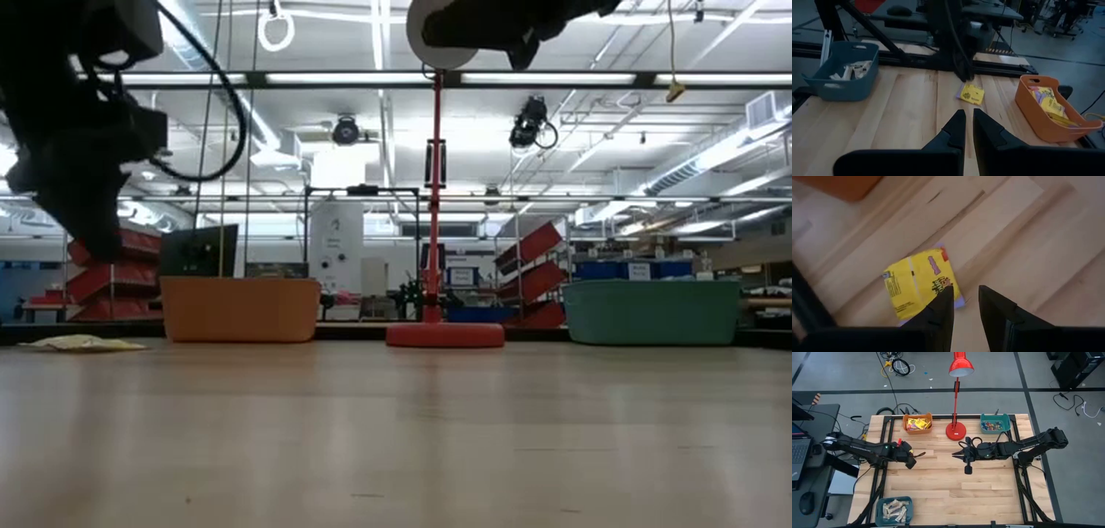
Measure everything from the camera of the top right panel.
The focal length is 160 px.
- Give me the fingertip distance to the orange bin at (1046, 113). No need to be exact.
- approx. 14 in
